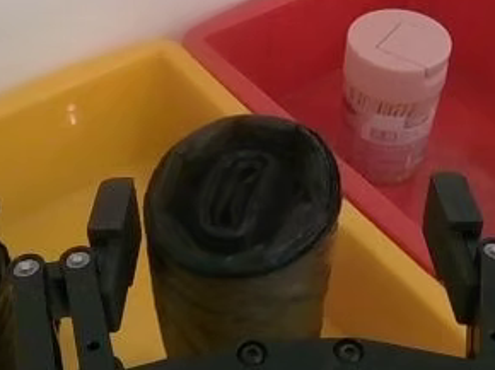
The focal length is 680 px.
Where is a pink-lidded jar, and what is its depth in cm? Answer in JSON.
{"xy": [398, 48], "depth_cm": 31.5}
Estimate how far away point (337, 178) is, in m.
0.149
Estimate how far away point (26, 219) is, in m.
0.333
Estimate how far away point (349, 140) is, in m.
0.349
